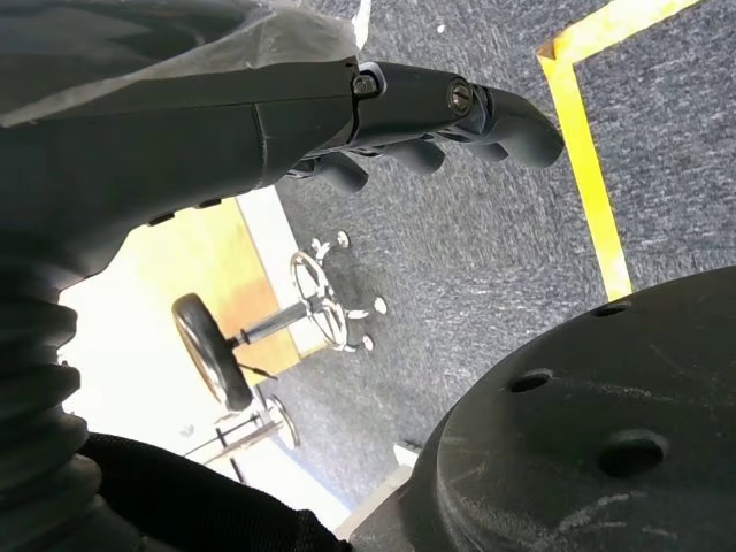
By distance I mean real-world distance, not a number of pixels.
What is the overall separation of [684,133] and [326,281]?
1.234 m

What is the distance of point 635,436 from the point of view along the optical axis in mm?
83

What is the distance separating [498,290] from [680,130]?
491mm

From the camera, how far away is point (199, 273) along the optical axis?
1.760 meters

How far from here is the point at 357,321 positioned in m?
1.657

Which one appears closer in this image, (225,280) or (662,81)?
(662,81)

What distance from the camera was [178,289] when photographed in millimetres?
1732

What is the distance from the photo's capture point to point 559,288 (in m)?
0.873

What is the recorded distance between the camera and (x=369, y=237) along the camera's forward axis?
4.696 ft

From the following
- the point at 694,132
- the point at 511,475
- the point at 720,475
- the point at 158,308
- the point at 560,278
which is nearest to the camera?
the point at 720,475

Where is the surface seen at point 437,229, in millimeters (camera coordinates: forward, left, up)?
(1143, -163, 108)

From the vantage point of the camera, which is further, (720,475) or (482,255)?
(482,255)

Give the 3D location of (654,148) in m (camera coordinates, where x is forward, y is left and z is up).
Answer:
(0.639, -0.389, 0.172)

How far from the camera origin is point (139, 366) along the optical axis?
170.4 centimetres

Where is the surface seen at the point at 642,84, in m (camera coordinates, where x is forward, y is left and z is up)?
(0.628, -0.366, 0.255)

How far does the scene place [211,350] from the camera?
4.943 feet

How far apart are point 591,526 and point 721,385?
0.037 meters

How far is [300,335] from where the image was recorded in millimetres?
1812

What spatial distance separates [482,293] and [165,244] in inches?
45.19

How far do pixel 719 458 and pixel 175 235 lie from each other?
182.3cm

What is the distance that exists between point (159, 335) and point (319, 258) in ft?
1.927

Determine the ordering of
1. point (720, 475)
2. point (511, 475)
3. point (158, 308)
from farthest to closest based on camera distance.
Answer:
point (158, 308) > point (511, 475) > point (720, 475)

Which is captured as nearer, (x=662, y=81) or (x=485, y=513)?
(x=485, y=513)
